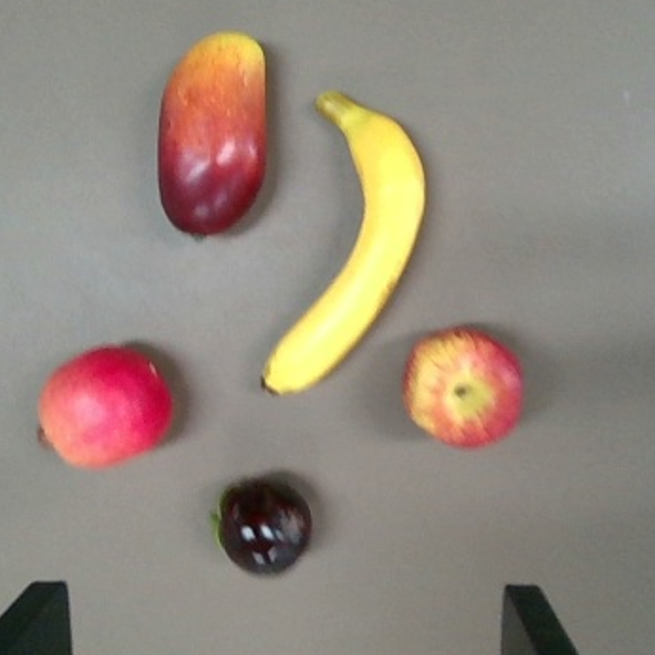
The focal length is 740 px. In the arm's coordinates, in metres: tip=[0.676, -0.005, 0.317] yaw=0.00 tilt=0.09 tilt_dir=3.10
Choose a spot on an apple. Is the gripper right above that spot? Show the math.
Apple: at (464, 389)
Spot straight below the gripper: (361, 396)
Offset right in the picture: about 0.062 m
Offset up in the picture: about 0.015 m
Picture right, in the arm's axes = (cos(yaw), sin(yaw)) = (cos(0.00), sin(0.00)) = (1.000, 0.000)
Picture up, in the arm's axes = (-sin(yaw), cos(yaw)) = (0.000, 1.000)
Move = offset right * picture right + offset up * picture up = 0.062 * (1.000, 0.000) + 0.015 * (0.000, 1.000) = (0.062, 0.015) m
New position = tip + move = (0.676, -0.005) + (0.062, 0.015) = (0.738, 0.010) m
Distance to move = sqrt(0.062^2 + 0.015^2) = 0.064 m
Lined up (within 0.02 m)? 0.064 >= 0.02, so no
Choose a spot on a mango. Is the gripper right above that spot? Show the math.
Mango: at (214, 129)
Spot straight below the gripper: (361, 396)
Offset right in the picture: about -0.079 m
Offset up in the picture: about 0.164 m
Picture right, in the arm's axes = (cos(yaw), sin(yaw)) = (cos(0.00), sin(0.00)) = (1.000, 0.000)
Picture up, in the arm's axes = (-sin(yaw), cos(yaw)) = (0.000, 1.000)
Move = offset right * picture right + offset up * picture up = -0.079 * (1.000, 0.000) + 0.164 * (0.000, 1.000) = (-0.079, 0.164) m
New position = tip + move = (0.676, -0.005) + (-0.079, 0.164) = (0.597, 0.159) m
Distance to move = sqrt((-0.079)^2 + 0.164^2) = 0.182 m
Lined up (within 0.02 m)? 0.182 >= 0.02, so no
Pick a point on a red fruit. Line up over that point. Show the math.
Red fruit: at (106, 406)
Spot straight below the gripper: (361, 396)
Offset right in the picture: about -0.149 m
Offset up in the picture: about 0.005 m
Picture right, in the arm's axes = (cos(yaw), sin(yaw)) = (cos(0.00), sin(0.00)) = (1.000, 0.000)
Picture up, in the arm's axes = (-sin(yaw), cos(yaw)) = (0.000, 1.000)
Move = offset right * picture right + offset up * picture up = -0.149 * (1.000, 0.000) + 0.005 * (0.000, 1.000) = (-0.149, 0.005) m
New position = tip + move = (0.676, -0.005) + (-0.149, 0.005) = (0.527, 0.000) m
Distance to move = sqrt((-0.149)^2 + 0.005^2) = 0.149 m
Lined up already (within 0.02 m)? 0.149 >= 0.02, so no
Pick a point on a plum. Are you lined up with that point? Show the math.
Plum: at (265, 521)
Spot straight below the gripper: (361, 396)
Offset right in the picture: about -0.058 m
Offset up in the picture: about -0.070 m
Picture right, in the arm's axes = (cos(yaw), sin(yaw)) = (cos(0.00), sin(0.00)) = (1.000, 0.000)
Picture up, in the arm's axes = (-sin(yaw), cos(yaw)) = (0.000, 1.000)
Move = offset right * picture right + offset up * picture up = -0.058 * (1.000, 0.000) + (-0.070) * (0.000, 1.000) = (-0.058, -0.070) m
New position = tip + move = (0.676, -0.005) + (-0.058, -0.070) = (0.618, -0.075) m
Distance to move = sqrt((-0.058)^2 + (-0.070)^2) = 0.091 m
Lined up (within 0.02 m)? 0.091 >= 0.02, so no
